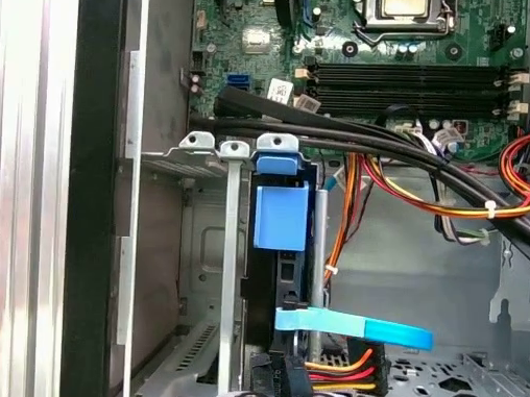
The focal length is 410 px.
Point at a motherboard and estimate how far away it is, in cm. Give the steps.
Position in the image: (348, 35)
Edge pixels: (193, 40), (525, 58)
Apparent size = √((525 − 193)² + (58 − 40)²) = 332 px
Actual size ≈ 24.6 cm
Depth = focal length × actual size / apparent size = 410 × 24.6 / 332 = 30.4 cm
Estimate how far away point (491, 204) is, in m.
0.22
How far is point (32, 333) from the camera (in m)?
0.35
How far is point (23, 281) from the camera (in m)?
0.35
